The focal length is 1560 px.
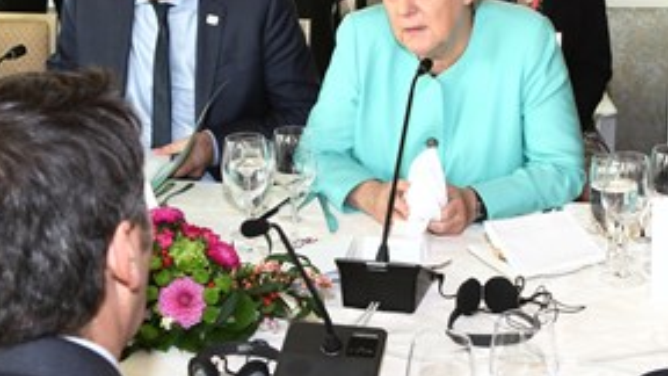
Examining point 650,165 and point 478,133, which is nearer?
point 650,165

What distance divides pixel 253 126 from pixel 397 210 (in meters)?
0.97

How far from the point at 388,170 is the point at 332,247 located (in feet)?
1.96

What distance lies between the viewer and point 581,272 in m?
2.79

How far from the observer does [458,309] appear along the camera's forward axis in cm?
254

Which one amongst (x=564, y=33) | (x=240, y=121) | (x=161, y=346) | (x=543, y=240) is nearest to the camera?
(x=161, y=346)

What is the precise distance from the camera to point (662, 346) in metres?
2.44

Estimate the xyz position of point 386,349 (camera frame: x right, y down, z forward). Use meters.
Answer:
(0.08, 0.25, 2.43)

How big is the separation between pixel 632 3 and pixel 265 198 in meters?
3.45

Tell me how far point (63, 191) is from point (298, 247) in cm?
145

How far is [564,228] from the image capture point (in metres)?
2.93

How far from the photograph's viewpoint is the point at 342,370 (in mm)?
2251

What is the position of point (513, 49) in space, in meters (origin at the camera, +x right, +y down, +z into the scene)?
(0.39, -0.30, 3.38)

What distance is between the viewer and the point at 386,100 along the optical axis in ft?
11.2

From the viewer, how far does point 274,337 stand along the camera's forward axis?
8.15ft

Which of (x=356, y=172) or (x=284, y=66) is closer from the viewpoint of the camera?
(x=356, y=172)

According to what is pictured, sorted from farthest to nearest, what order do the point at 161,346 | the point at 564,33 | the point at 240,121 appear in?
the point at 564,33, the point at 240,121, the point at 161,346

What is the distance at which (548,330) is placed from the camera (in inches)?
88.8

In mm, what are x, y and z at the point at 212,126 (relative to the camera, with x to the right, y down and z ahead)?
(-305, -154, 3907)

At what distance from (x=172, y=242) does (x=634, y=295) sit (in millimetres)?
815

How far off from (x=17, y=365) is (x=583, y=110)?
3.65 meters

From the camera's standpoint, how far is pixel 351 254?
2.71 meters
